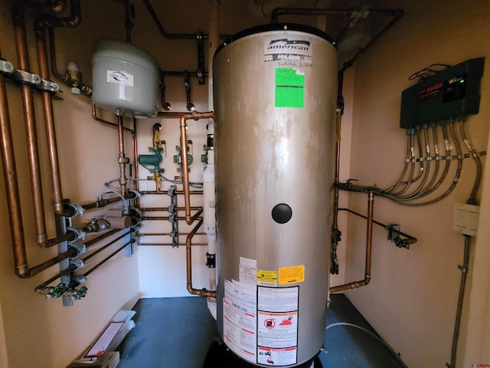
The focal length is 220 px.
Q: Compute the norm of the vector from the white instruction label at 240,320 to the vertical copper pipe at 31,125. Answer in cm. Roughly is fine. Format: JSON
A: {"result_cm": 116}
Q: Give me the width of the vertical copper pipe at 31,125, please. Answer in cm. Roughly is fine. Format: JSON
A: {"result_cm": 4}
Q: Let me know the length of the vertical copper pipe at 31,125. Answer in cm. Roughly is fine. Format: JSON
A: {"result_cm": 97}
